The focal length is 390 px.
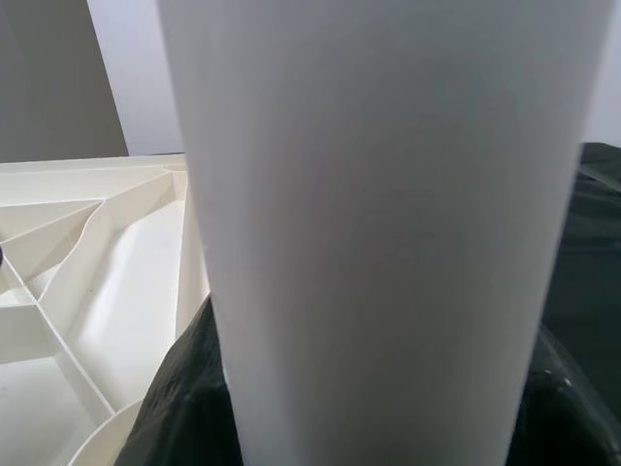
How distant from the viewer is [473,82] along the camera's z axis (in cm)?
4.6

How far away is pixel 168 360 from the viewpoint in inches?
2.58

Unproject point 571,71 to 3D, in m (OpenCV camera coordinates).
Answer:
(0.032, -0.019, 0.048)

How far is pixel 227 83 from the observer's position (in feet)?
0.161

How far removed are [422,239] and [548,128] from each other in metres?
0.021

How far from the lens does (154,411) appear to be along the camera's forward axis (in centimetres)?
5.8

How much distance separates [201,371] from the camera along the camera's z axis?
61 millimetres

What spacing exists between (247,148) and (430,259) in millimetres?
28

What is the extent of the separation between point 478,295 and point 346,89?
3.4 cm

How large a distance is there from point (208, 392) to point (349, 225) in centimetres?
3.3

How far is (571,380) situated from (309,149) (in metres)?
0.054

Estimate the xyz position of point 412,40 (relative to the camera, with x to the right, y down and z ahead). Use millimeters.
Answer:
(12, -21, 44)

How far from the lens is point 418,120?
1.85 inches

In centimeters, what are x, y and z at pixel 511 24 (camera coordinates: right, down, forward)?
(2.3, -2.3, 4.4)

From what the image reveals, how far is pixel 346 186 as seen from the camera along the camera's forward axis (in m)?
0.050

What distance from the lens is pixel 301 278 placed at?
55 millimetres

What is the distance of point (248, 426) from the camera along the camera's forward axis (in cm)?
6.4

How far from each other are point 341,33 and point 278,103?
0.035 ft
